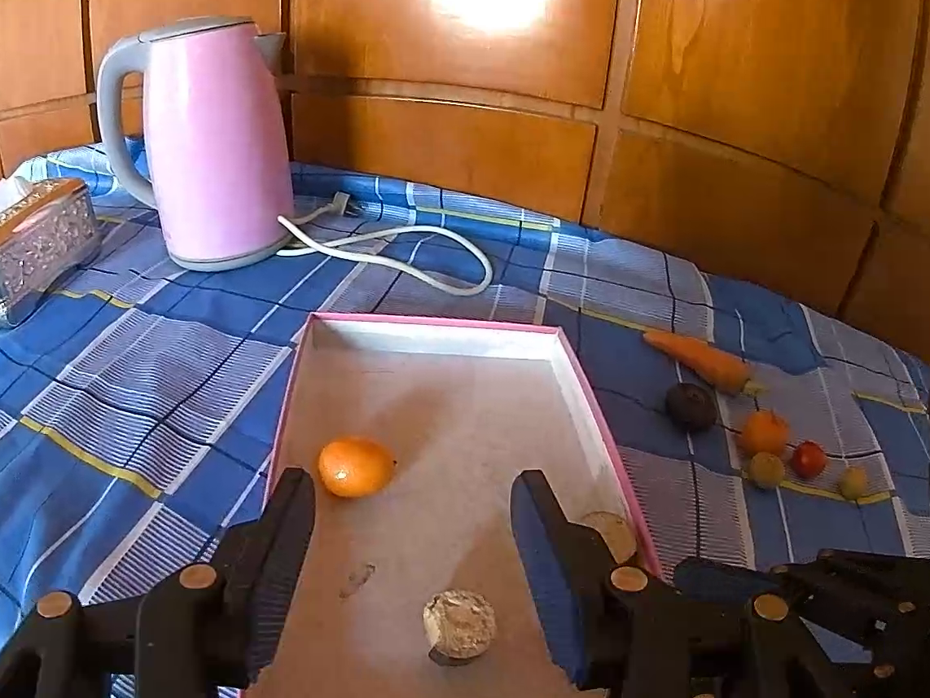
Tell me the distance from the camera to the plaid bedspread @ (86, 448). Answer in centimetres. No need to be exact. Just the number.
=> 27
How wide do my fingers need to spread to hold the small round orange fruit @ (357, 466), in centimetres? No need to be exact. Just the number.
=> 4
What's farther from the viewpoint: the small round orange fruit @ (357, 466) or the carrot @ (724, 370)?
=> carrot
